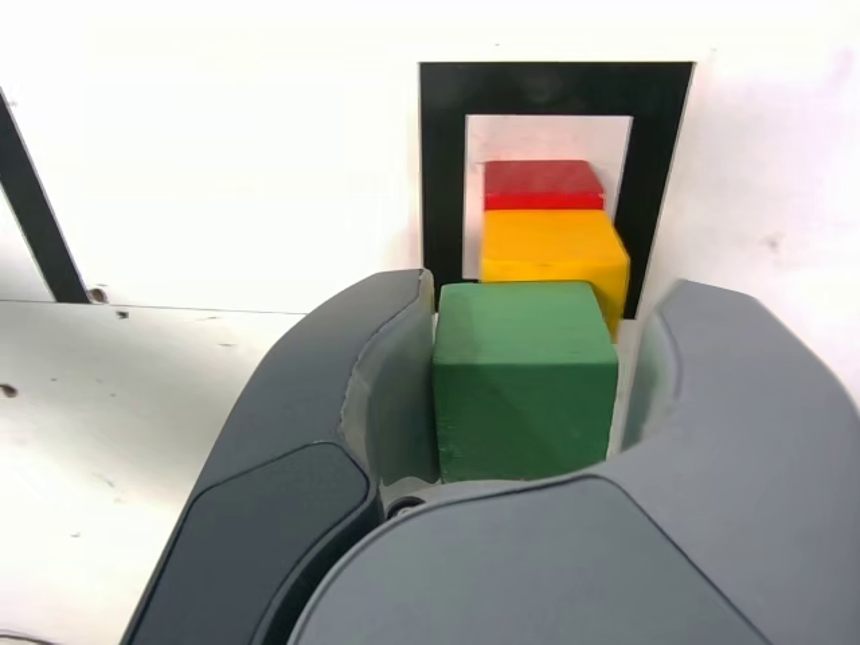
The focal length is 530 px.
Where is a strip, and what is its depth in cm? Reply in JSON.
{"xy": [34, 203], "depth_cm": 23.7}
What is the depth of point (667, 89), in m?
0.19
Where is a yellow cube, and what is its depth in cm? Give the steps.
Pixel: (554, 257)
Edge pixels: (481, 274), (628, 274)
Size in pixels = 628 - 481 = 147 px
Real size ≈ 3.9 cm
Distance = focal length * real size / size in pixels = 530 * 3.9 / 147 = 14.1 cm
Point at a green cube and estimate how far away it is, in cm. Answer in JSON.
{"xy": [526, 376], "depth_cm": 11.4}
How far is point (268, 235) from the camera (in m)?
0.23
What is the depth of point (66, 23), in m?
0.20
